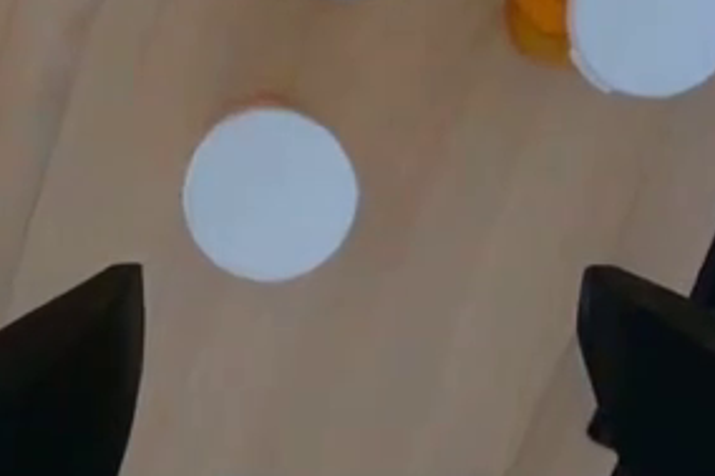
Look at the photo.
[INFO] object width the cap at (x=273, y=195) (inches): 1.8
[INFO] measured depth of the cap at (x=273, y=195) (inches): 8.3
